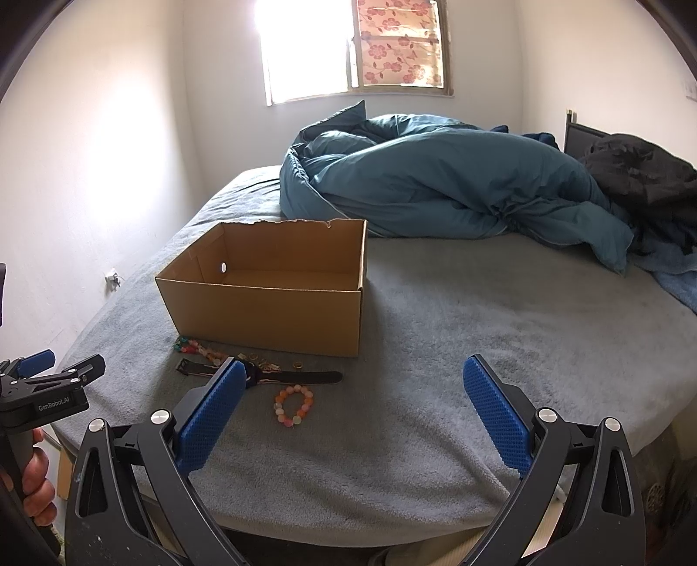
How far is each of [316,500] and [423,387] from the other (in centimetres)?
17.7

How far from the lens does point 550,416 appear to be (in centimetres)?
6.1

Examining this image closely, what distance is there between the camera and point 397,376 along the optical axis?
313mm

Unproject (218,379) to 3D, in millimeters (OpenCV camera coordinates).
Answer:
(-53, 36, 90)

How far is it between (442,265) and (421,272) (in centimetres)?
5.9

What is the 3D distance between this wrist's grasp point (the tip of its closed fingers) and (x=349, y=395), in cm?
18.8

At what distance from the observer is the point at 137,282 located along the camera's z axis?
1.671 feet

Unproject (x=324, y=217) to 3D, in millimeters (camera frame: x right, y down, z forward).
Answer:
(-78, -178, 670)

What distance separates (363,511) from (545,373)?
28.6 centimetres

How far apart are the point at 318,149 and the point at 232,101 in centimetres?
146.9

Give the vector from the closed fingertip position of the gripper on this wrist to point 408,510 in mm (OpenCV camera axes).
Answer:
(47, 162, 43)

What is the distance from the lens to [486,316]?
1.300 ft

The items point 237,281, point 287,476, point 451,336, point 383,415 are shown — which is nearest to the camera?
point 287,476

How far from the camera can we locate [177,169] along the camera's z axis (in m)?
1.56

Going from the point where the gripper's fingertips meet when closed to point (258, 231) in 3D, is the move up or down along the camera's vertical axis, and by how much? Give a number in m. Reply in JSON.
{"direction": "up", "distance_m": 0.146}

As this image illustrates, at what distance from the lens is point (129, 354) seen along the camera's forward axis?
32.0 cm

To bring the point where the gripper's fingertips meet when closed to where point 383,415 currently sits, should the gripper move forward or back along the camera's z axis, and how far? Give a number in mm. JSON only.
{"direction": "forward", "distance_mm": 137}

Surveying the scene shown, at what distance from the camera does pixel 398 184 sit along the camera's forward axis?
604 millimetres

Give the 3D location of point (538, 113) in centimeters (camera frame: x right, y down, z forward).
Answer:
(139.4, -131.2, 134.1)

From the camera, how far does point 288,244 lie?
0.51 metres

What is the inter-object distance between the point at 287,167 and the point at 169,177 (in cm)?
141.6

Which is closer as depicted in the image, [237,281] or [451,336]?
[451,336]

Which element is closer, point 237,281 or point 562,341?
point 562,341

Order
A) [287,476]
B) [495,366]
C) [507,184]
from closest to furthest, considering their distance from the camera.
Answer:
[287,476], [495,366], [507,184]

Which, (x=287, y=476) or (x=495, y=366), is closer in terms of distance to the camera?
(x=287, y=476)

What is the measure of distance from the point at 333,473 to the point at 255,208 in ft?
2.82

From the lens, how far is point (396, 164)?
1.918 feet
